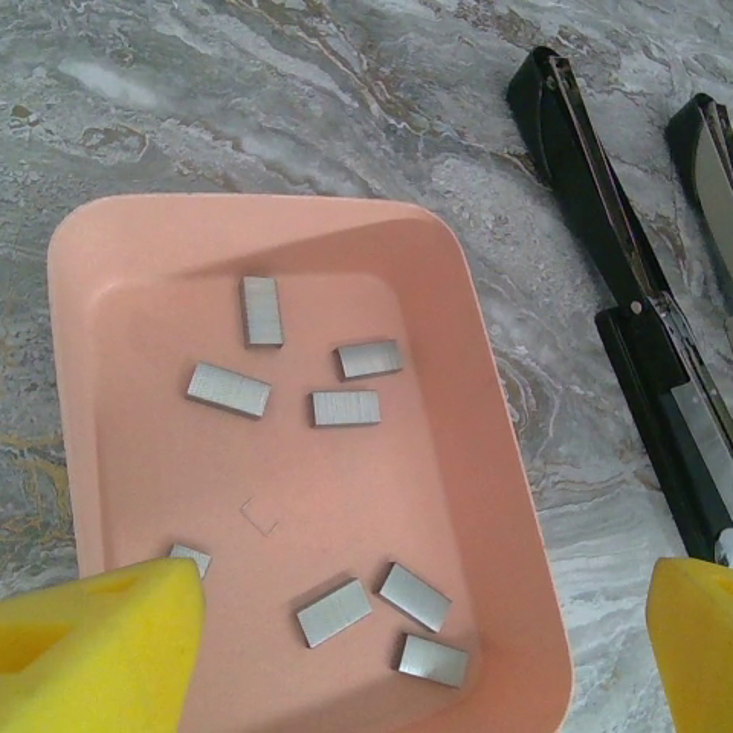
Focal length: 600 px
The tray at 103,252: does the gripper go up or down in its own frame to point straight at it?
Up
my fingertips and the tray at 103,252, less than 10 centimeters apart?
No
